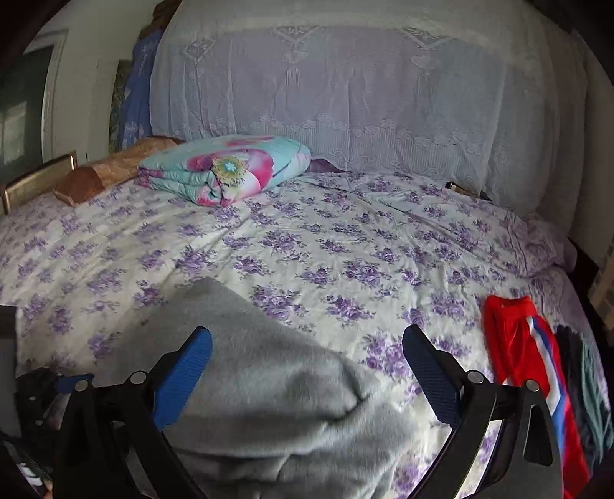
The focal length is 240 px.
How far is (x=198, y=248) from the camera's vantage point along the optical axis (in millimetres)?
374

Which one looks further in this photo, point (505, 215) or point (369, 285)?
point (505, 215)

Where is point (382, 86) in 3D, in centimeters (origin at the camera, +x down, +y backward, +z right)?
(-54.6, -56.5, 22.9)

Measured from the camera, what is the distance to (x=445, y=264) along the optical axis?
435mm

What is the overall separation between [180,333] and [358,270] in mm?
292

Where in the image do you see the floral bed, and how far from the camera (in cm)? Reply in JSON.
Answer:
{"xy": [307, 238], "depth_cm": 45.9}

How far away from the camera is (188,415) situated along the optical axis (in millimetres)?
115

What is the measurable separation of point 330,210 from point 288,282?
0.323 meters

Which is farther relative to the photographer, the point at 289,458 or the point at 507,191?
the point at 507,191

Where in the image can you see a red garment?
(517, 345)

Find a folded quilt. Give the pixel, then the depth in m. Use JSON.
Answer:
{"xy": [226, 169], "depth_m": 0.476}

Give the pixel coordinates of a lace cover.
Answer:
(365, 88)

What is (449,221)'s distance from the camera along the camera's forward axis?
1.775ft

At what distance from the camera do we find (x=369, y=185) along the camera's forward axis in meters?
0.643

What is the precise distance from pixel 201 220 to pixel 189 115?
0.765 metres

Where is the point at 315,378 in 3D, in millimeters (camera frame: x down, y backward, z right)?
(75, -139, 4)

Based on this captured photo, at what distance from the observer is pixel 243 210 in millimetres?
505

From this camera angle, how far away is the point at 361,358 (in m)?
0.243

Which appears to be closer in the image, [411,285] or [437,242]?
[411,285]

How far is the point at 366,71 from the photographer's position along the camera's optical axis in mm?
558

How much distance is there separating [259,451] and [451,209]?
0.674m
